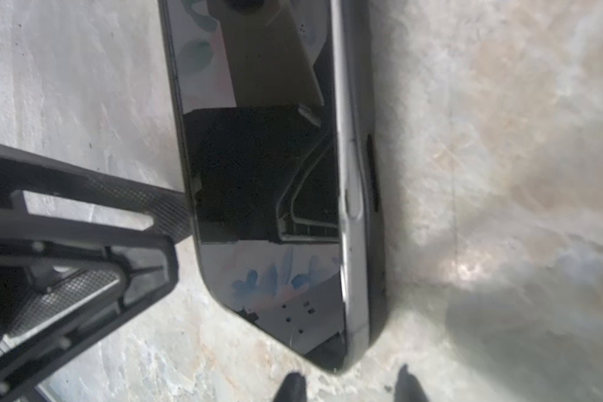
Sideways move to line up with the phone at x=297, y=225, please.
1 cm left
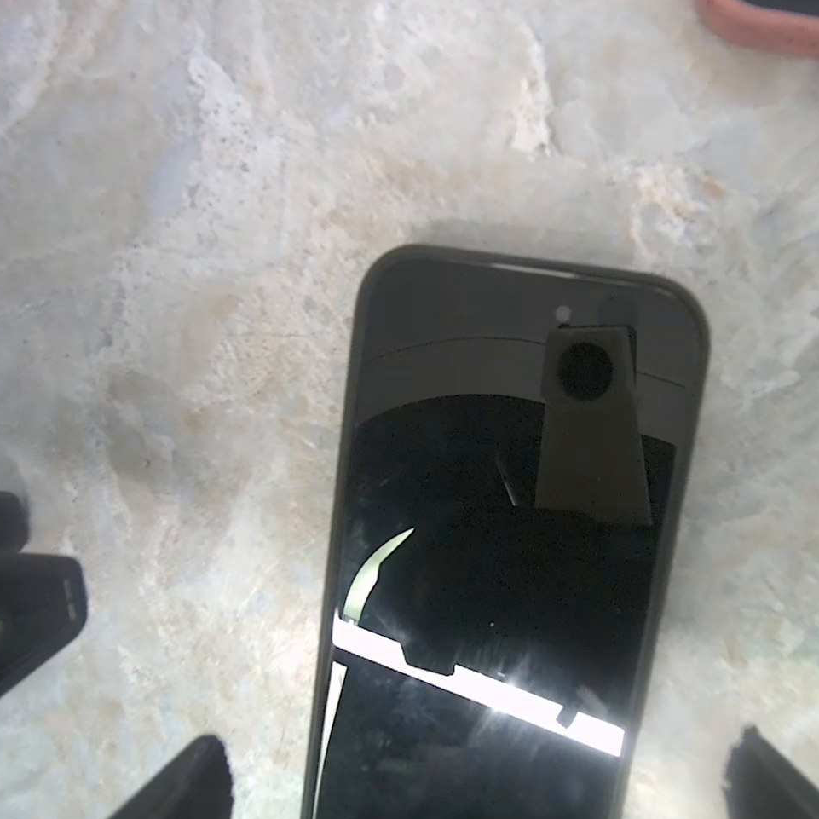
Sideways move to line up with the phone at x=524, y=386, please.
1 cm right
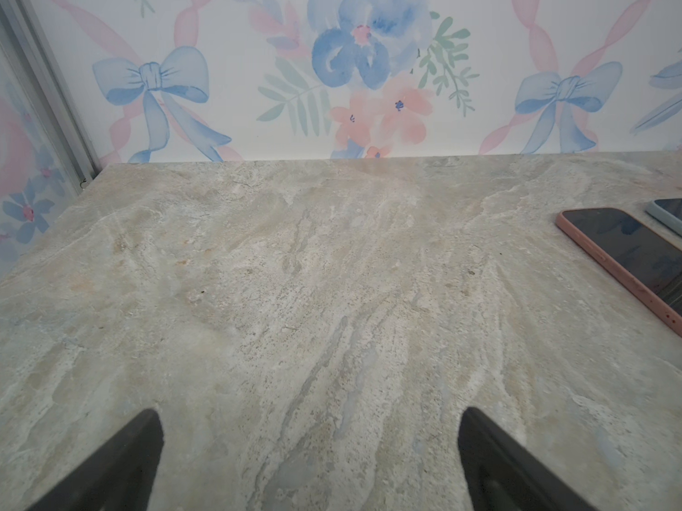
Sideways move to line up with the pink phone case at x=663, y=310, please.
27 cm right
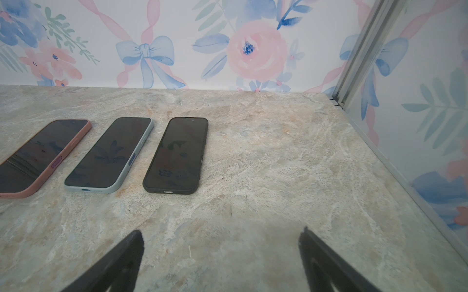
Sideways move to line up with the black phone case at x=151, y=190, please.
9 cm left
